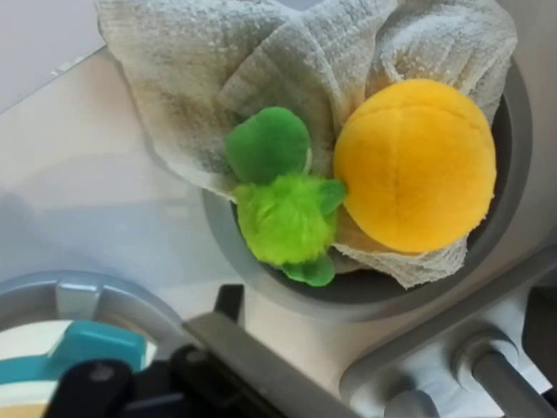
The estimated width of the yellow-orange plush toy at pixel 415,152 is 53 mm.
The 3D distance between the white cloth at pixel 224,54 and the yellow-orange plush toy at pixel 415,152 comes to 83 mm.
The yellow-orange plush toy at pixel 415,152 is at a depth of 176 mm.
